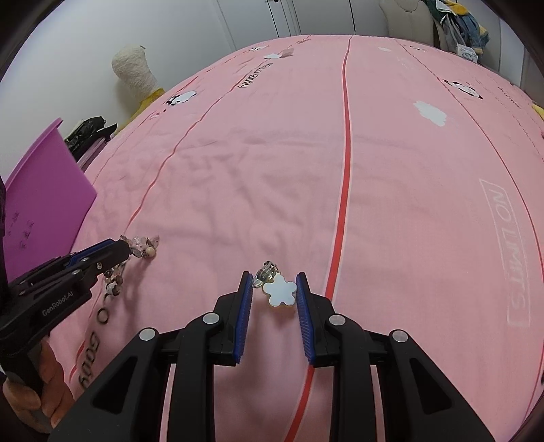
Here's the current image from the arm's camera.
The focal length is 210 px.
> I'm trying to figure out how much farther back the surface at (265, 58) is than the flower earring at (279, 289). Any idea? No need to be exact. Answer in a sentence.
The distance from the camera to the surface at (265, 58) exceeds that to the flower earring at (279, 289) by 16 inches.
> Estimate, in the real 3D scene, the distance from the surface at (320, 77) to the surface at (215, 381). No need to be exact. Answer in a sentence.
As the crow flies, the surface at (320, 77) to the surface at (215, 381) is 19 inches.
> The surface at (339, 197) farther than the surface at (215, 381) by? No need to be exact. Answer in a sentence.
Relative to the surface at (215, 381), the surface at (339, 197) is further back by 2 inches.
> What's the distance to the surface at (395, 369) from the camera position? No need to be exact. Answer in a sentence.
The distance between the lens and the surface at (395, 369) is 2 inches.
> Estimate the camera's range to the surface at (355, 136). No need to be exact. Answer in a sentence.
The depth of the surface at (355, 136) is 8 inches.
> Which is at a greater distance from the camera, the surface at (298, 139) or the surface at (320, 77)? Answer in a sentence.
Looking at the surface at (298, 139) and the surface at (320, 77), the one further back is the surface at (320, 77).
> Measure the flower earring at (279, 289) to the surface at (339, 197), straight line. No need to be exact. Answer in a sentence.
The 3D distance between the flower earring at (279, 289) and the surface at (339, 197) comes to 4 inches.
